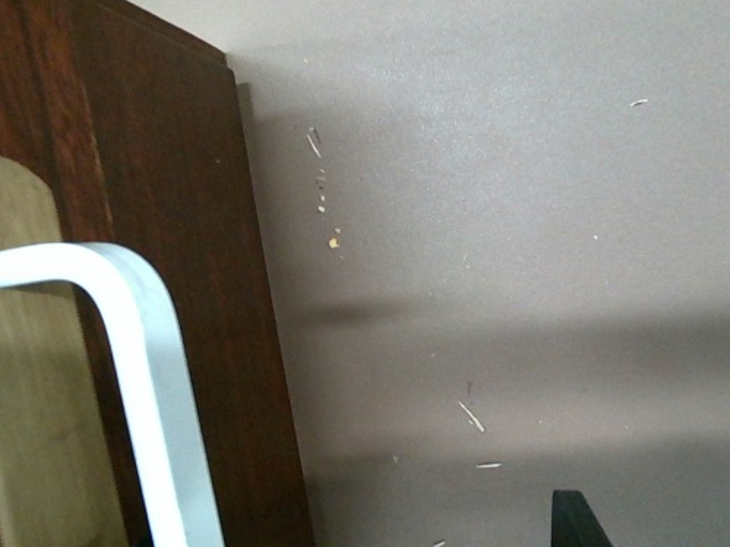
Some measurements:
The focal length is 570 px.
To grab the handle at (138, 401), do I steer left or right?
left
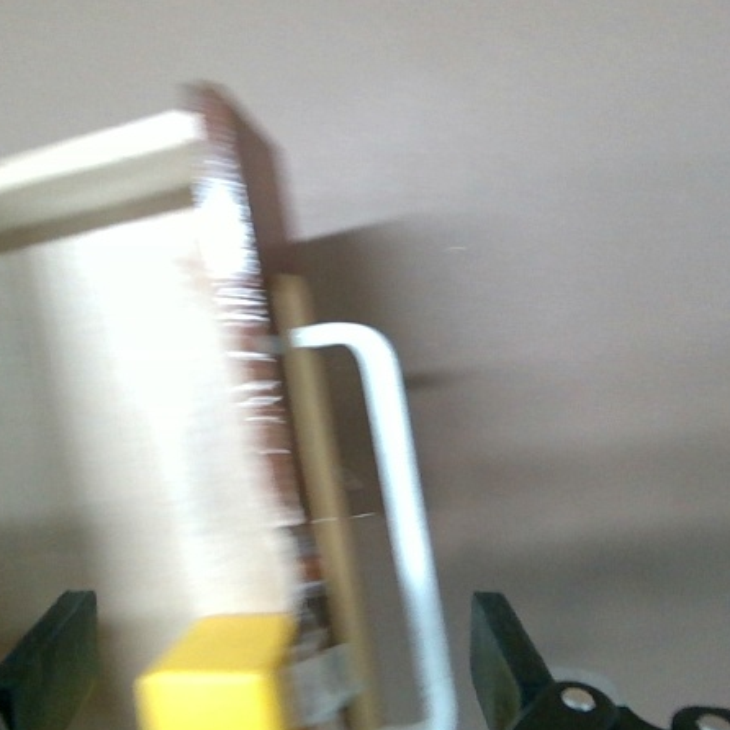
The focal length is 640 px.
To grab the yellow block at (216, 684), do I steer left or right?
left
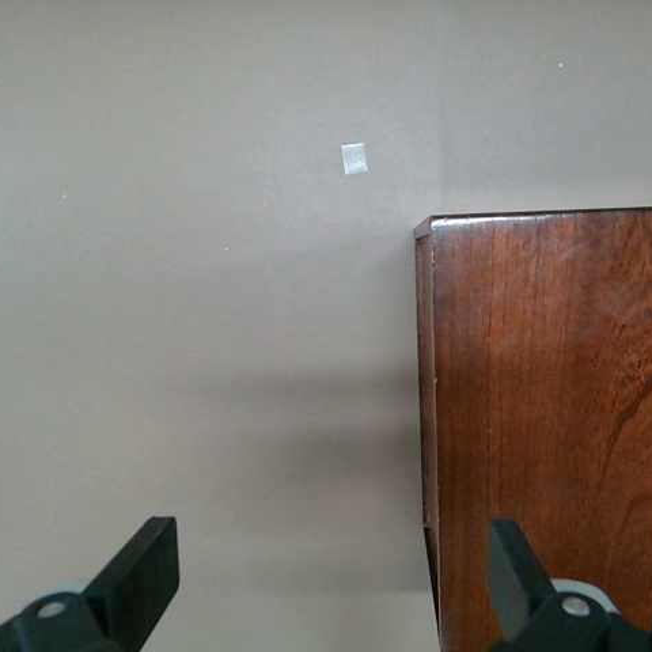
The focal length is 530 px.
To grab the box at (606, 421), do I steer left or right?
right
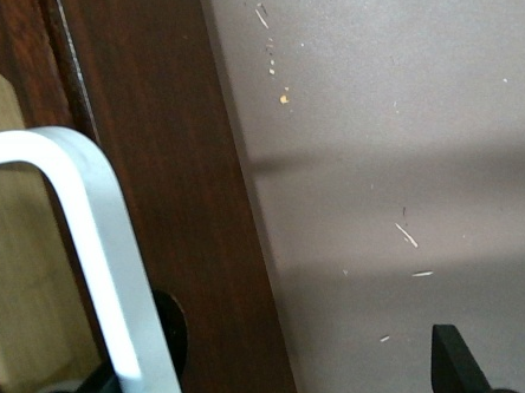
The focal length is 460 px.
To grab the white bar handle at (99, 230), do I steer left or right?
left
